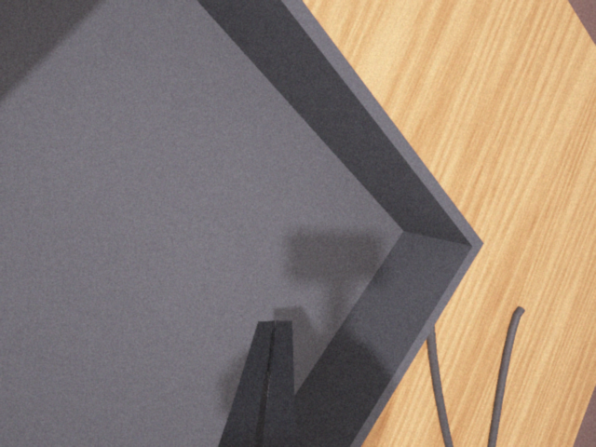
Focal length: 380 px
Input: How far ahead, along the approach direction, is the bin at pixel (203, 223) from the gripper fingers?
(a) 15 mm (b) 9 mm (c) 26 mm (d) 5 mm
Output: (c) 26 mm
Input: In a straight line, how far is pixel (548, 358) from the fingertips?
(a) 672 mm (b) 86 mm (c) 171 mm (d) 339 mm
Output: (d) 339 mm
Input: Calculate the tool-frame translation, excluding approach, that aligns the gripper with the bin.
(a) 36 mm right, 40 mm up (b) 36 mm left, 40 mm up (c) 36 mm right, 40 mm down (d) 36 mm left, 40 mm down
Output: (b) 36 mm left, 40 mm up
Input: By how much should the gripper move forward to bring its tips level with pixel (475, 348)?
(a) 89 mm (b) 182 mm (c) 62 mm (d) 127 mm
Output: (d) 127 mm
Input: Going by the picture from the wrist, should the gripper shift up or shift down to point at pixel (160, 224)?
(a) up (b) down
Output: (a) up
